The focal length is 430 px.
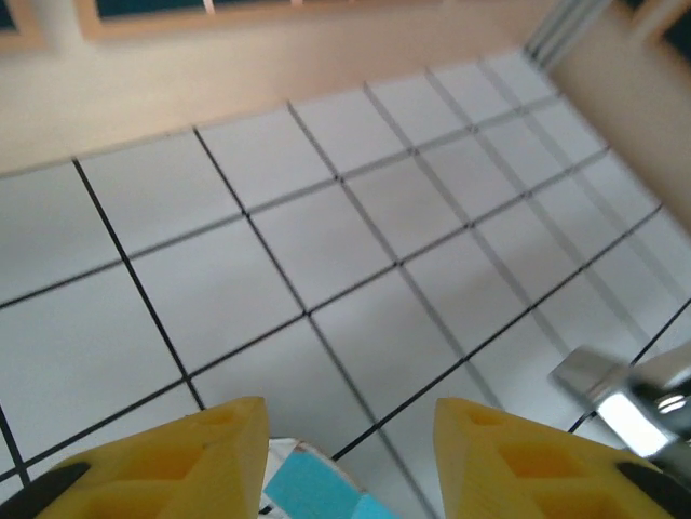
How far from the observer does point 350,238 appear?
15.10 inches

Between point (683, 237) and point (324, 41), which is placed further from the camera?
point (683, 237)

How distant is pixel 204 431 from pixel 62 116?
1.032 feet

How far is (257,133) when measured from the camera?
1.322ft

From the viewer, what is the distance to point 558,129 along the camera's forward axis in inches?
22.11

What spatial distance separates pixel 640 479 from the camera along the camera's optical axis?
2.34 inches

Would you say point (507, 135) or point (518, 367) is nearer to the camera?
point (518, 367)

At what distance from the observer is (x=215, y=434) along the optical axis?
2.85 inches

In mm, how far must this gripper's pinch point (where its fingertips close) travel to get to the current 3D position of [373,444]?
239

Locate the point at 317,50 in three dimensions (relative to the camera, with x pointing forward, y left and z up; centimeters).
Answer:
(38.9, 2.3, 19.3)

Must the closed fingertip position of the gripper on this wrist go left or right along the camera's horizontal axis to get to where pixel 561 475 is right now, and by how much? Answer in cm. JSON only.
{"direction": "right", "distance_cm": 3.4}

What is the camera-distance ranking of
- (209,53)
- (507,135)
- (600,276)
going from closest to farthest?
(209,53), (600,276), (507,135)

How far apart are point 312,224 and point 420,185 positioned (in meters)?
0.130

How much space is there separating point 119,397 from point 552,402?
0.345 metres

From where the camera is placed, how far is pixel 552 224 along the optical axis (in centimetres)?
47.5

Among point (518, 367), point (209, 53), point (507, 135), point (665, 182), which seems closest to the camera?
point (209, 53)

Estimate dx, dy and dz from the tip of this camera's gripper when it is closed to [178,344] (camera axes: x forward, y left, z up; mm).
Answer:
(206, 117, -24)

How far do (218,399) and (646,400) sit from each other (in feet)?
0.802

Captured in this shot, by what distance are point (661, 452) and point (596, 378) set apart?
3.6 cm

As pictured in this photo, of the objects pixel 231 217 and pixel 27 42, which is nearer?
pixel 27 42

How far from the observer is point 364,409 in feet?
1.050

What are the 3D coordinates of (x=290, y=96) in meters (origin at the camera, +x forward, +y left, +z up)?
(0.424, 0.052, 0.164)

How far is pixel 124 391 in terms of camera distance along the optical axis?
27.7 centimetres

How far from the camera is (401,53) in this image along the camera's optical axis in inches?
18.31

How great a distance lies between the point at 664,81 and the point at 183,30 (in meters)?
0.574

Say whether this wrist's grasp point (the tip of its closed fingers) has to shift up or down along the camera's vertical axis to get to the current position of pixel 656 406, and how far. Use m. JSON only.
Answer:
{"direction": "down", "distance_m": 0.026}

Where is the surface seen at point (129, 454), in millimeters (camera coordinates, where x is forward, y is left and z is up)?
(66, 34, -30)
